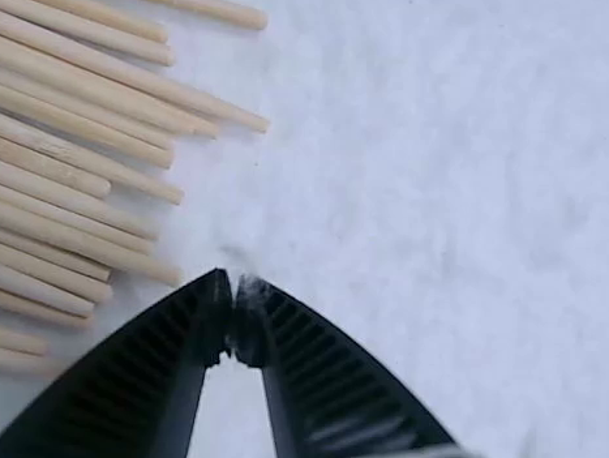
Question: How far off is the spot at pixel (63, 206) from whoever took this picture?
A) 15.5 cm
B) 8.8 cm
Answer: A) 15.5 cm

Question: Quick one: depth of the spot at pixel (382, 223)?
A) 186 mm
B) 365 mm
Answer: A) 186 mm

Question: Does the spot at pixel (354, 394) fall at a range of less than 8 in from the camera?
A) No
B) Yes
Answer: B) Yes

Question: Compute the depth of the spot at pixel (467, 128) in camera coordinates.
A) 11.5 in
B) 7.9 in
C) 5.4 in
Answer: B) 7.9 in

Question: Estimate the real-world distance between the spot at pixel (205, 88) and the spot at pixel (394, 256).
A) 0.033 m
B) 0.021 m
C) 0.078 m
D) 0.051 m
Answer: C) 0.078 m

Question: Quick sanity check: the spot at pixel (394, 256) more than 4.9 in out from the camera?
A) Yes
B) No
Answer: A) Yes

